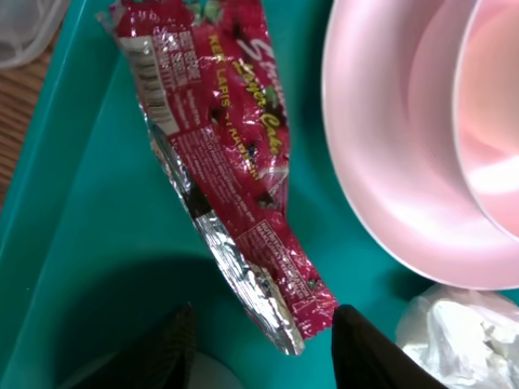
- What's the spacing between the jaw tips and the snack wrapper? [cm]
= 9.0
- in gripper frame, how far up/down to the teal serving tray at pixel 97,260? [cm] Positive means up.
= -2.1
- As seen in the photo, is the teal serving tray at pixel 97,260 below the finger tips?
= no
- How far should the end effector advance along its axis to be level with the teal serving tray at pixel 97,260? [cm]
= 5.3
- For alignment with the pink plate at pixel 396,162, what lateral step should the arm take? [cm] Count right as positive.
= +5.8
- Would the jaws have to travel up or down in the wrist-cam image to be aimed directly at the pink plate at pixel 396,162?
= up
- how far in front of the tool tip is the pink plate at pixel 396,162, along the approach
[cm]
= 7.4
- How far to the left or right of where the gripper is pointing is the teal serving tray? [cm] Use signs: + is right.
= -7.2
